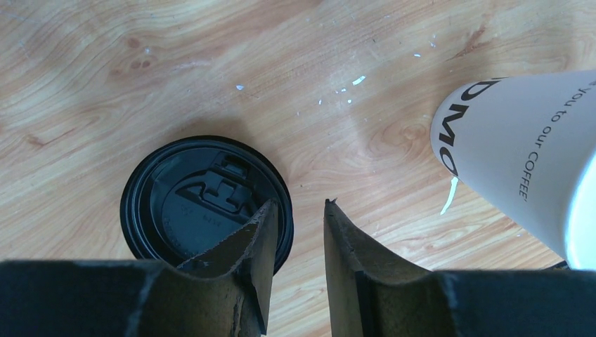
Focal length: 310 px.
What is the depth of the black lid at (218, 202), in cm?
16.7
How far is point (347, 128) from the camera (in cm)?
19.0
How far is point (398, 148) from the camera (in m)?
0.199
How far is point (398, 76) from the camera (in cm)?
18.4
